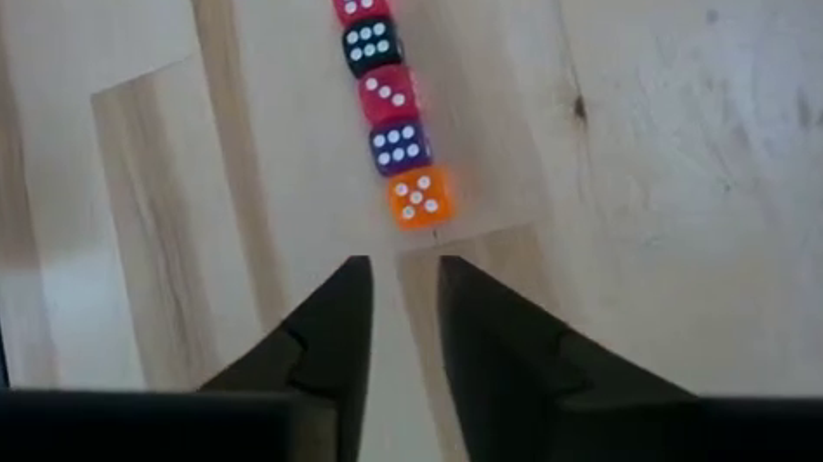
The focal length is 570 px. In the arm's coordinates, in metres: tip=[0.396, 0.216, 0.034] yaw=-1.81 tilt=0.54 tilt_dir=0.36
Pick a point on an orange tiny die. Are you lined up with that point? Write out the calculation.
Orange tiny die: pixel (417, 195)
Spot straight below the gripper: (448, 265)
Error right in the image ~ -0.005 m
Error up in the image ~ 0.018 m
Image right, in the arm's axes = (cos(yaw), sin(yaw)) = (cos(-1.81), sin(-1.81)) = (-0.237, -0.972)
Image up, in the arm's axes = (-sin(yaw), cos(yaw)) = (0.972, -0.237)
Move = error right * image right + error up * image up = -0.005 * (-0.237, -0.972) + 0.018 * (0.972, -0.237) = (0.019, 0.001) m
New position = tip + move = (0.396, 0.216) + (0.019, 0.001) = (0.415, 0.217) m
Distance to move = sqrt(0.019**2 + 0.001**2) = 0.019 m
Lined up (within 0.02 m)? 0.019 < 0.02, so yes
